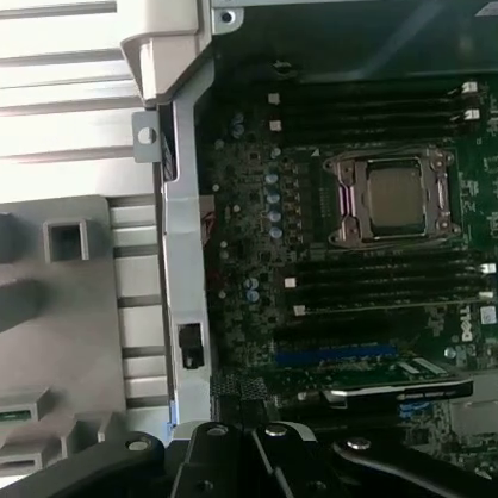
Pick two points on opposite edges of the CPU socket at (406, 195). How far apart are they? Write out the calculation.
Real size ≈ 8.3 cm
Opposite edges: (338, 200), (446, 193)
Apparent size = √((446 - 338)² + (200 - 193)²) = 108 px
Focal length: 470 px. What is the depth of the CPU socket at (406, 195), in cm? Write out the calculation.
Distance from the camera = focal length · real size / apparent size = 470 · 8.3 / 108 = 36.1 cm
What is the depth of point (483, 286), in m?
0.357
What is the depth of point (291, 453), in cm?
10.2
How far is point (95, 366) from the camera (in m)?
0.365
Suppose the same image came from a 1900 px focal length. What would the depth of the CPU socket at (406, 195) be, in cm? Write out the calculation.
Distance from the camera = focal length · real size / apparent size = 1900 · 8.3 / 108 = 146.0 cm
